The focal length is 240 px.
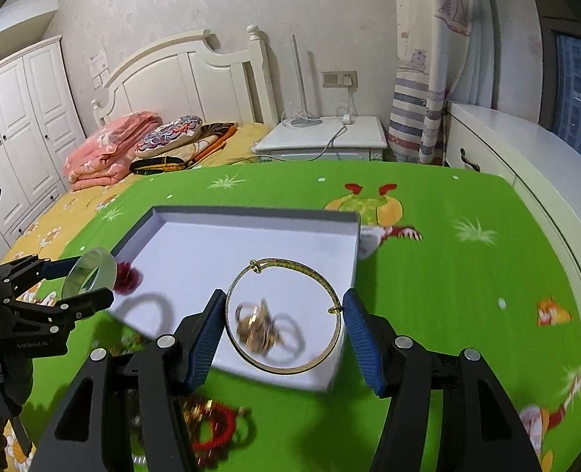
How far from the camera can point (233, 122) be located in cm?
116.2

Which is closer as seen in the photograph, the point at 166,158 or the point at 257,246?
the point at 257,246

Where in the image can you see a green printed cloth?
(441, 290)

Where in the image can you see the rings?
(262, 326)

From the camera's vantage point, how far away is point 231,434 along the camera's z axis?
4.50 inches

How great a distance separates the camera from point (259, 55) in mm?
943

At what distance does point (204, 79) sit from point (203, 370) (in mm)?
1453

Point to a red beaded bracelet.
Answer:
[217, 428]

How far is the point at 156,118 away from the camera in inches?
50.73

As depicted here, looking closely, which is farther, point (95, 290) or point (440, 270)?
point (440, 270)

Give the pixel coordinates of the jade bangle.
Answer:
(106, 267)

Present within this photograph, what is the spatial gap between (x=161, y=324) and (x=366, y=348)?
0.201m

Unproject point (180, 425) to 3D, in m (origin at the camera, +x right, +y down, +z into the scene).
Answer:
(-0.027, 0.048, 0.043)

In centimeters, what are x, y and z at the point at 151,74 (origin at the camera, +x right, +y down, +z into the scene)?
(-86.8, -101.8, 109.5)

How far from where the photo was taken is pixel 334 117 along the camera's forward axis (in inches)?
43.96

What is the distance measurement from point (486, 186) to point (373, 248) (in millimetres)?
251

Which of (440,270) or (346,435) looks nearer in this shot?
(346,435)

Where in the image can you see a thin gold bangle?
(323, 280)

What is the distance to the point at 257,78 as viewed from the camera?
104.0 centimetres

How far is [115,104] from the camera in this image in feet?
4.200

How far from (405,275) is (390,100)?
1.135m

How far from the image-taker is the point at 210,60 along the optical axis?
1010 mm
